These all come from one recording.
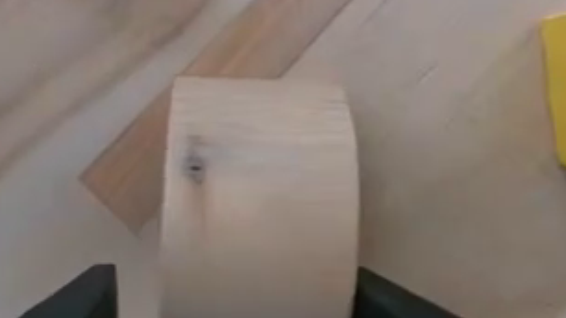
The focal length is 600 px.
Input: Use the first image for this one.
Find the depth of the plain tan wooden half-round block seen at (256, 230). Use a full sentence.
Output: The distance from the camera to the plain tan wooden half-round block seen at (256, 230) is 8.9 cm.
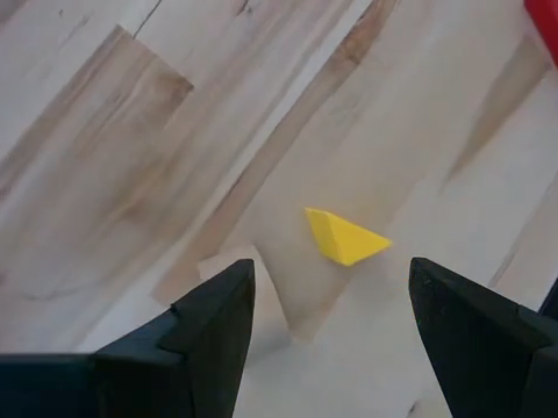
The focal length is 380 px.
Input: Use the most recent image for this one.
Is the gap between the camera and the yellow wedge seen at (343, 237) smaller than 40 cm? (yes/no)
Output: yes
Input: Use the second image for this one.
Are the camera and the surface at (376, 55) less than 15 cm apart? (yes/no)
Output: no
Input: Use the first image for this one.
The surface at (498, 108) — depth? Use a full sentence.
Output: From where the picture was taken, the surface at (498, 108) is about 12.1 cm away.
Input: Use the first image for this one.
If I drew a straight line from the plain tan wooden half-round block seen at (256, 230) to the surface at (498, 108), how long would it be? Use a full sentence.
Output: Between the plain tan wooden half-round block seen at (256, 230) and the surface at (498, 108), the distance is 5.8 cm.
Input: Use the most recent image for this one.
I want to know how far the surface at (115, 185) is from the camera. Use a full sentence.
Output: The surface at (115, 185) appears at a camera distance of 18.4 cm.
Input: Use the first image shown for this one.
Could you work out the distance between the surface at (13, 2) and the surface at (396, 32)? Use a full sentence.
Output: Taking depth into account, the surface at (13, 2) and the surface at (396, 32) are 7.1 cm apart.
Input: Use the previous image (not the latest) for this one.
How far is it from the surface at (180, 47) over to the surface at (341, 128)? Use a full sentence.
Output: In the real scene, the surface at (180, 47) and the surface at (341, 128) are separated by 3.6 cm, point to point.
